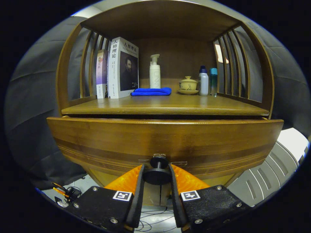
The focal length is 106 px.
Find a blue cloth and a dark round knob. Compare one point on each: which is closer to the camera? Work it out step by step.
Blue cloth: pixel (151, 92), depth ≈ 36.8 cm
Dark round knob: pixel (157, 176), depth ≈ 10.5 cm
Depths: 10.5 < 36.8
Closer: dark round knob
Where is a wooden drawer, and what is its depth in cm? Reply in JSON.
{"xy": [163, 142], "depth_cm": 12.7}
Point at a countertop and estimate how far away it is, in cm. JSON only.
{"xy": [166, 105], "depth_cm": 18.7}
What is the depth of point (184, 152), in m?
0.130
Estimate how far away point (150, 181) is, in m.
0.108
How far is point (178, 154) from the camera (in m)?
0.132
